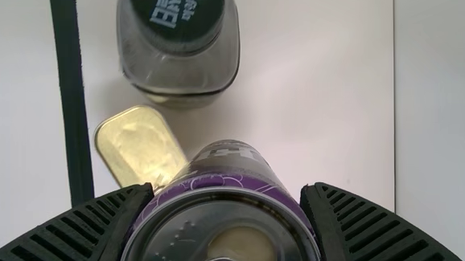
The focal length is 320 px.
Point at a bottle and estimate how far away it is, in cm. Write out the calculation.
Location: (180, 69)
Endpoints: (117, 42), (239, 42)
Size in pixels = 239 − 117 = 122 px
Actual size ≈ 6.4 cm
Distance = focal length × actual size / size in pixels = 320 × 6.4 / 122 = 16.8 cm
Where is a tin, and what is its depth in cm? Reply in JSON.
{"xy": [137, 140], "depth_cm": 23.8}
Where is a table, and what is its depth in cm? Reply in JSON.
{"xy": [316, 100], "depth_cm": 31.4}
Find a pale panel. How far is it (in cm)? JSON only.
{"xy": [453, 140], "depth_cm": 26.9}
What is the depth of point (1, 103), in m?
0.259
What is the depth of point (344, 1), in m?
0.311
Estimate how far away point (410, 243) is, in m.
0.080
